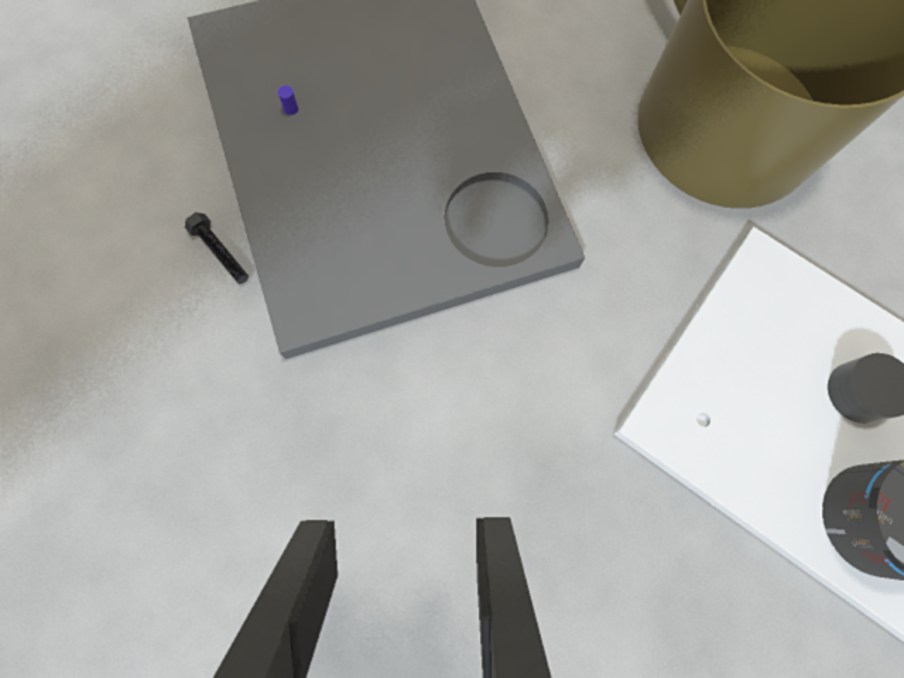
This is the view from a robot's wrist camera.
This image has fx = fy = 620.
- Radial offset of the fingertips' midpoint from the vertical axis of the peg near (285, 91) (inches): 7.6
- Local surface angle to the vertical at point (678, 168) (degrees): 1
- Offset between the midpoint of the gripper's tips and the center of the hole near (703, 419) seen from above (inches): 4.9
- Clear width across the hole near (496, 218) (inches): 1.8
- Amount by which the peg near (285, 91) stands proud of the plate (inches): 0.5
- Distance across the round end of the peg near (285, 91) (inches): 0.3
